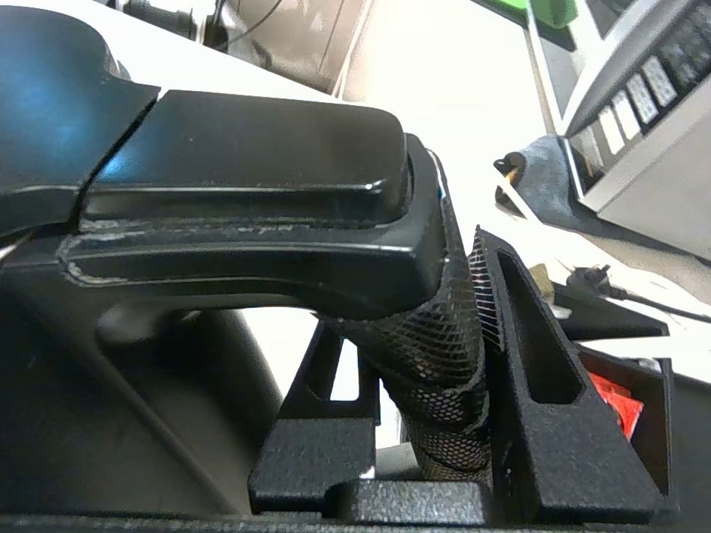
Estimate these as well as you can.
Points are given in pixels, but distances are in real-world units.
**Question:** Now find how far the spot at <564, 125> is from the spot at <213, 187>.
**Answer:** 21.7 inches

**Question:** delta depth the spot at <315, 55> vs the spot at <623, 252>?
**Answer:** 43.2 inches

**Question:** Quick one: how much further out is the spot at <564, 125> than the spot at <213, 187>?
**Answer:** 18.3 inches

**Question:** Quick one: depth of the spot at <141, 190>?
**Answer:** 2.5 inches

**Question:** For the spot at <706, 136> and the spot at <503, 121>, which is farther from the camera?
**Answer:** the spot at <503, 121>

